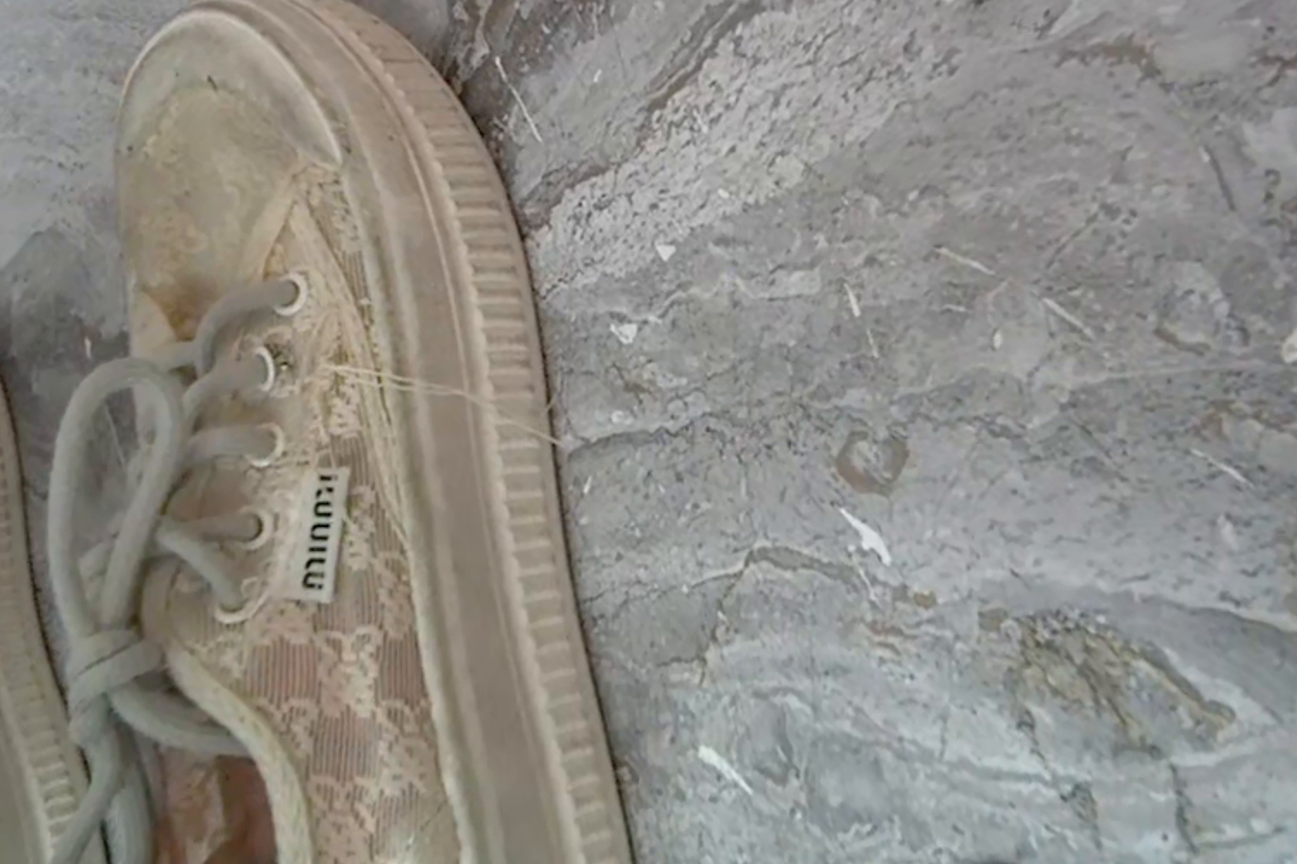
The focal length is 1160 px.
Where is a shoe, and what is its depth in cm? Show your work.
Position in the image: (315, 600)
Endpoints: (69, 629), (564, 542)
Apparent size = sqrt((564 - 69)**2 + (629 - 542)**2) = 503 px
Actual size ~ 10.3 cm
Distance = focal length * actual size / apparent size = 1160 * 10.3 / 503 = 23.8 cm
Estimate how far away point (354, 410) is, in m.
0.240
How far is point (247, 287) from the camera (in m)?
0.252
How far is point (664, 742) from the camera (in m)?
0.246
